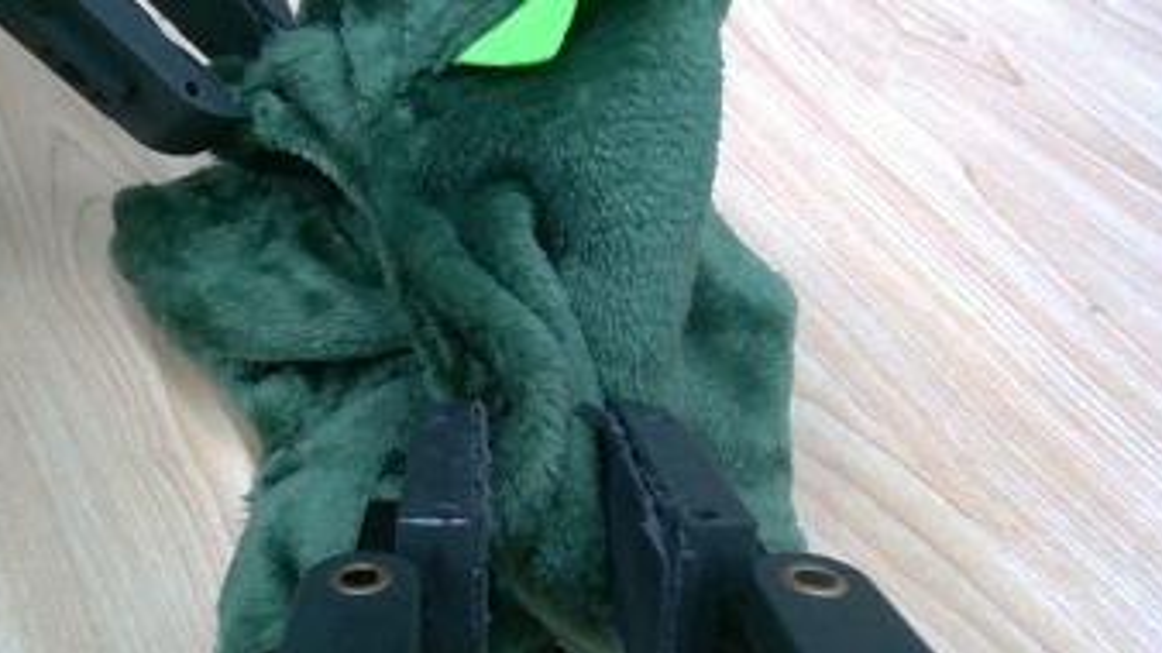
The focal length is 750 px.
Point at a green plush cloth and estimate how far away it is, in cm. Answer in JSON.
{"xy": [448, 235], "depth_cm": 13.3}
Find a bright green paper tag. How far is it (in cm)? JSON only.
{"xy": [520, 42], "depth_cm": 13.2}
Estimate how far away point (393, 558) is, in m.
0.073
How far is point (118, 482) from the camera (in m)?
0.170
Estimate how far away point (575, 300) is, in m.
0.109
